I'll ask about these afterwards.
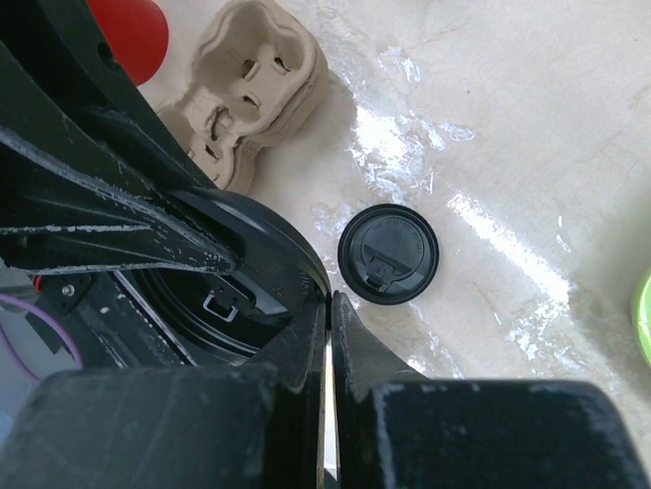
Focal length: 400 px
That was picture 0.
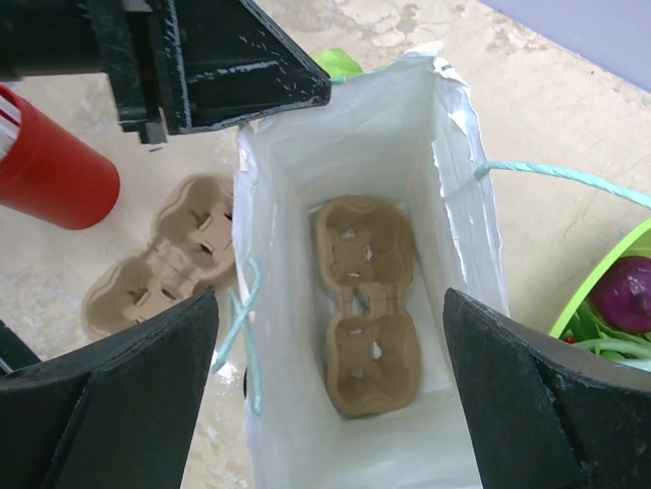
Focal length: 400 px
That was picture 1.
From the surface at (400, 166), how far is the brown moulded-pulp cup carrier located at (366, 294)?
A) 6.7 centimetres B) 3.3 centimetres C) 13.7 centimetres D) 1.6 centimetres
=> C) 13.7 centimetres
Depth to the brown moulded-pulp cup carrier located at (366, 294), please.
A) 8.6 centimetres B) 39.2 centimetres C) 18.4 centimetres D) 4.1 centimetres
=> B) 39.2 centimetres
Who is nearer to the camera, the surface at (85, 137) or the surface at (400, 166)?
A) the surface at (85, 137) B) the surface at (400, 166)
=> B) the surface at (400, 166)
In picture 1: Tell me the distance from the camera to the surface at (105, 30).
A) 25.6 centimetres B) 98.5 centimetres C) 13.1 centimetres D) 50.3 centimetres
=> C) 13.1 centimetres
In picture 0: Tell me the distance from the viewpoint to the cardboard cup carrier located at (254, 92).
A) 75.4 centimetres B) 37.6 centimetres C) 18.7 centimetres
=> B) 37.6 centimetres
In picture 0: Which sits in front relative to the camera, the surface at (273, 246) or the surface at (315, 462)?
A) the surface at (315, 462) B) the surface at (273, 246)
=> A) the surface at (315, 462)
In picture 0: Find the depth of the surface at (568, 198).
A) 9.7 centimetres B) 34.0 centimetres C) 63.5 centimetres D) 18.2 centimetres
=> B) 34.0 centimetres
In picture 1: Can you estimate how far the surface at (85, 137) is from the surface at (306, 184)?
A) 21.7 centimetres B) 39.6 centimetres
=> B) 39.6 centimetres
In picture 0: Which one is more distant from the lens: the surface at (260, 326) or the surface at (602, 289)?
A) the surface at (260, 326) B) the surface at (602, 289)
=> B) the surface at (602, 289)
